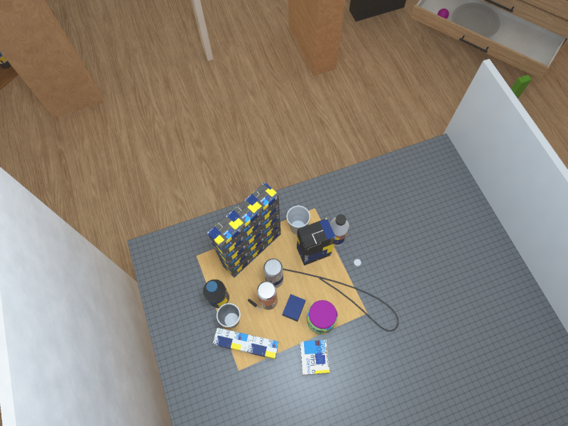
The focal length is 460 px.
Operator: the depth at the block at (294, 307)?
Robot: ~132 centimetres
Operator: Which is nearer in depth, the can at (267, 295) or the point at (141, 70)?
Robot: the can at (267, 295)
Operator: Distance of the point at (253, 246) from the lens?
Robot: ~131 centimetres
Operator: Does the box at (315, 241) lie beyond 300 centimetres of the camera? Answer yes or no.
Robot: no
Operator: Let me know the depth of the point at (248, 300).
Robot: ~135 centimetres
